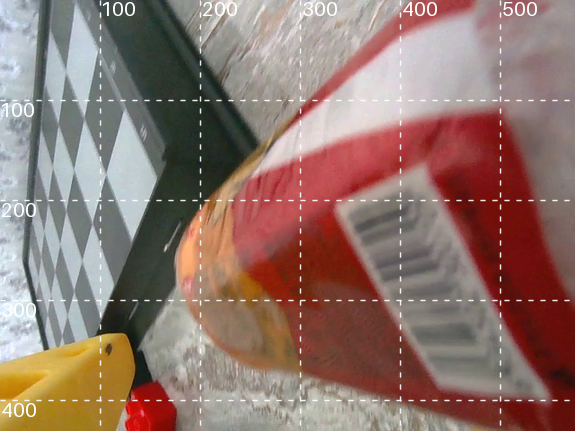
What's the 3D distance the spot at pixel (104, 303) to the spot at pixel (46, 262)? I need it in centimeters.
15.5
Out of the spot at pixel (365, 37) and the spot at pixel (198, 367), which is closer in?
spot at pixel (365, 37)
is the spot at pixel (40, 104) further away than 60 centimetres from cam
No.
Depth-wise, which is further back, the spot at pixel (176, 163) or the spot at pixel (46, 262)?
spot at pixel (46, 262)
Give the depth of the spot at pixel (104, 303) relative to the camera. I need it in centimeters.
19.5
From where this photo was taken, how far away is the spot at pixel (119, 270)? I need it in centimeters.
17.1
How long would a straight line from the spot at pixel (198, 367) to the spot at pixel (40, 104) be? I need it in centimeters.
21.7
